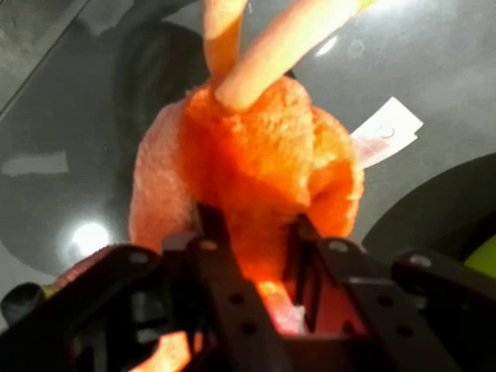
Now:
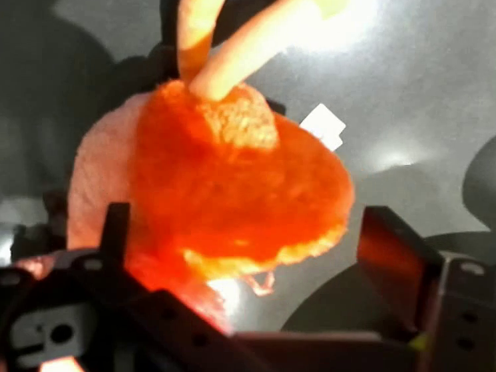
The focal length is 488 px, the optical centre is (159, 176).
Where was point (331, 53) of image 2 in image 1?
out of view
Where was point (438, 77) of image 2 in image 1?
[486, 8]
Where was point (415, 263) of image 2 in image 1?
on the gripper
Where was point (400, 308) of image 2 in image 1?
on the gripper
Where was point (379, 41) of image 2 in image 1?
out of view
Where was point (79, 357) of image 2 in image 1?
on the gripper
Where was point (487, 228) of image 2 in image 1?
out of view
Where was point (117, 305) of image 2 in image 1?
on the gripper
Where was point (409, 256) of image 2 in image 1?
on the gripper
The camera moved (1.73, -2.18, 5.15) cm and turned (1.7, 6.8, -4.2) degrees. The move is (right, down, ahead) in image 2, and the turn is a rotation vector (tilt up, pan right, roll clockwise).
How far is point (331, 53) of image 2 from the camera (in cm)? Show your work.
In image 1: out of view, so can't triangulate
Depth ≈ 20.5 cm
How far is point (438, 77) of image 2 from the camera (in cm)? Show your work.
In image 1: (486, 8)
Lens distortion: small
Corrected for the turn = (486, 8) rotated by (-1.7, -6.8, 4.2) degrees = (415, 55)
Shift in x = 415 − 438 = -23 px
Pixels from centre = 415 − 159 = 256 px
Depth = (focal length × move right − pixels from centre × move ahead) ÷ shift = (488 × 1.73 − 256 × 5.15) ÷ (-23) = (844.24 − 1318.4) ÷ (-23) = -474.16 ÷ (-23) = 20.6 cm
